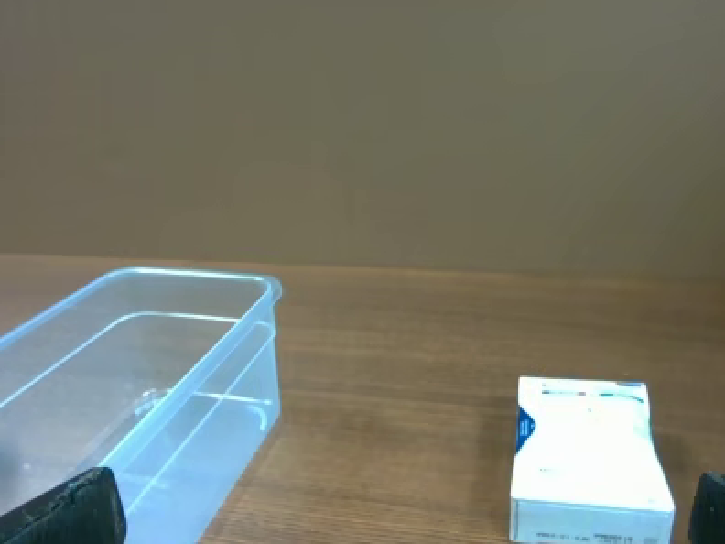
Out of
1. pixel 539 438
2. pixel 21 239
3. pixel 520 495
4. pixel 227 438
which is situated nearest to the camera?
pixel 520 495

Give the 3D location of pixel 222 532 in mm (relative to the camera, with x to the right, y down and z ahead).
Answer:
(-76, 143, 333)

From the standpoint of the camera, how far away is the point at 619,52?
488mm

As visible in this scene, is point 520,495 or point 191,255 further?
point 191,255

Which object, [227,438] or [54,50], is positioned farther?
[54,50]

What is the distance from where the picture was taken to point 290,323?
54.6cm

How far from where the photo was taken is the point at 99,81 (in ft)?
2.063

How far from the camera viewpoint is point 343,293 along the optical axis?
1.948ft

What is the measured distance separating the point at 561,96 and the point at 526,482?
0.357 metres

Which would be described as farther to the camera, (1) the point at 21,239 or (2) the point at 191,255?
(1) the point at 21,239

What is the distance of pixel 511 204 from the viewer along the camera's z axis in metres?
0.572

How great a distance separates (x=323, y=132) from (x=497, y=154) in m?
0.171

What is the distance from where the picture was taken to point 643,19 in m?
0.472

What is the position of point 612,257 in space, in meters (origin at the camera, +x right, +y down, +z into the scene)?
(0.249, -0.015, 0.569)

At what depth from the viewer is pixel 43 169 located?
2.272 feet

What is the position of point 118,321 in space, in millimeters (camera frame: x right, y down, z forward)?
(-162, 33, 416)

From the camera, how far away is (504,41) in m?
0.509

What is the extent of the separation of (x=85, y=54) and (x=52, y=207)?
0.616 feet

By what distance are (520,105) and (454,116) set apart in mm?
61

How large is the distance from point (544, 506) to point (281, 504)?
15.1 cm

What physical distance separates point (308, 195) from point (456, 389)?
28.1 cm

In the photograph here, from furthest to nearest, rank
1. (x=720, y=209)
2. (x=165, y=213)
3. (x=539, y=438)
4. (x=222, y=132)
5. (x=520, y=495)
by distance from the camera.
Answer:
1. (x=165, y=213)
2. (x=222, y=132)
3. (x=720, y=209)
4. (x=539, y=438)
5. (x=520, y=495)

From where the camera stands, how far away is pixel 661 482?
284 mm
